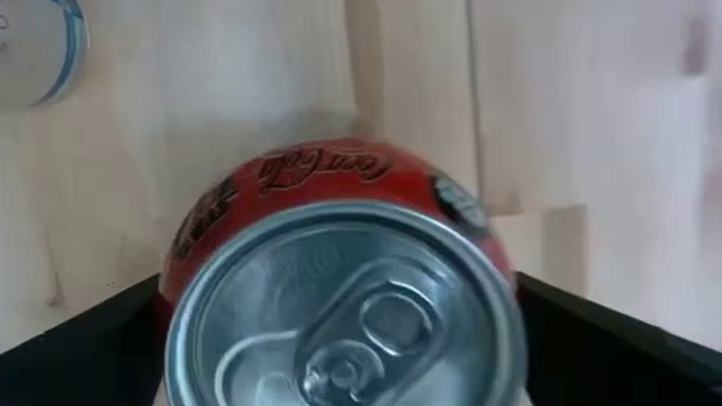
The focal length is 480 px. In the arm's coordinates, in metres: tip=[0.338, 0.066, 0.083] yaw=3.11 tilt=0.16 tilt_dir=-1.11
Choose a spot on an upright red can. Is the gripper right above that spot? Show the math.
Upright red can: at (340, 328)
Going straight down, the gripper lands at: (347, 295)
Offset right in the picture ≈ -0.001 m
Offset up in the picture ≈ 0.010 m, after correcting for the viewing angle (in raw pixels, the point is below the landing spot)
Picture right, in the arm's axes = (cos(yaw), sin(yaw)) = (cos(3.11), sin(3.11)) = (-1.000, 0.032)
Picture up, in the arm's axes = (-sin(yaw), cos(yaw)) = (-0.032, -1.000)
Move = offset right × picture right + offset up × picture up = -0.001 × (-1.000, 0.032) + 0.010 × (-0.032, -1.000) = (0.001, -0.010) m
Goal = tip + move = (0.338, 0.066) + (0.001, -0.010) = (0.339, 0.056) m
Distance to move = √(0.001² + (-0.010)²) = 0.010 m
Lined up (within 0.02 m)? 0.010 < 0.02, so yes
